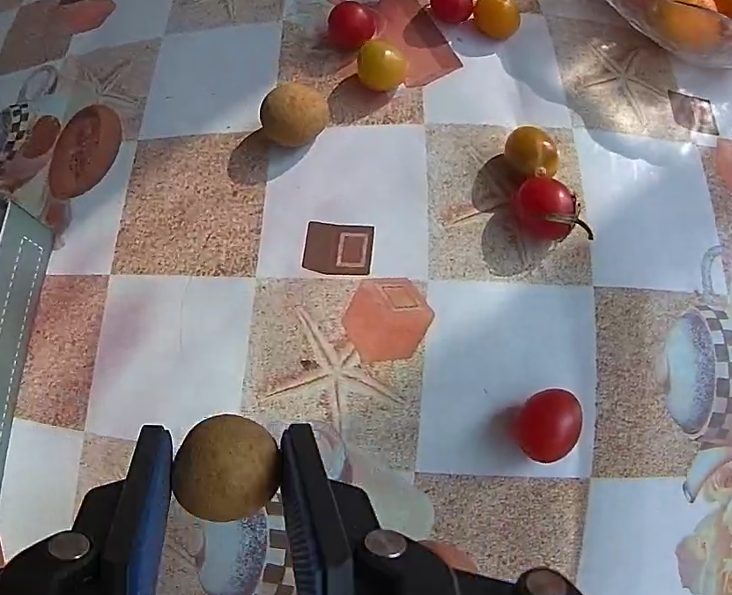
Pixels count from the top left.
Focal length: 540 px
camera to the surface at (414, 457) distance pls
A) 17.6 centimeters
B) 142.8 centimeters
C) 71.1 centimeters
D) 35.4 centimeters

A

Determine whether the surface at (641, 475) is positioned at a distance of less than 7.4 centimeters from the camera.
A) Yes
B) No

B

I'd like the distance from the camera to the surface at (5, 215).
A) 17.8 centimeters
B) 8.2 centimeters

A

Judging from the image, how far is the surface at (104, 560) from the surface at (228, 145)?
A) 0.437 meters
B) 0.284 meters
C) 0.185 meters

C

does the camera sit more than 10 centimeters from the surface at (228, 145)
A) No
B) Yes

B

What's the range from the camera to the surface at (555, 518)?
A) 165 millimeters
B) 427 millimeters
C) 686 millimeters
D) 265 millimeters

A

